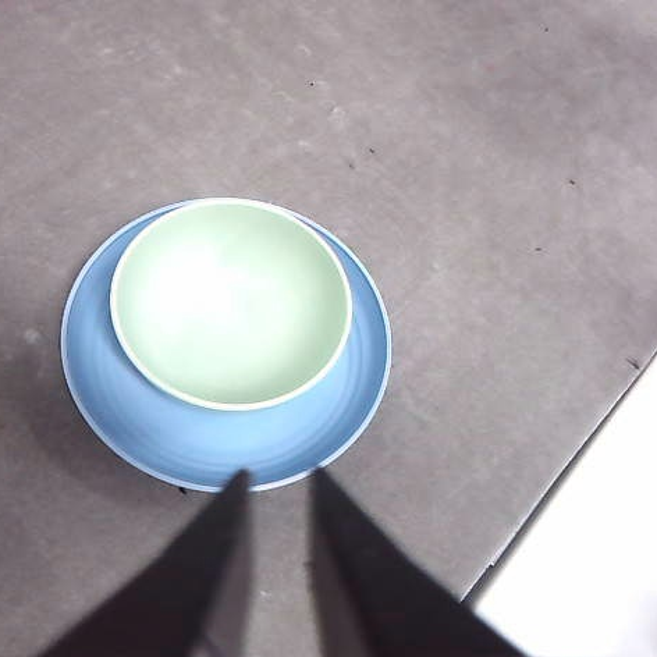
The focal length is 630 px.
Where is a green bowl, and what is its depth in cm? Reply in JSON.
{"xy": [233, 298], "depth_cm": 41.5}
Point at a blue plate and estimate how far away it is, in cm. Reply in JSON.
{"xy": [192, 446], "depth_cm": 36.7}
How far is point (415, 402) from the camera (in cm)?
41.2
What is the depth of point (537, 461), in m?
0.404
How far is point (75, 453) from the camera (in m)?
0.368
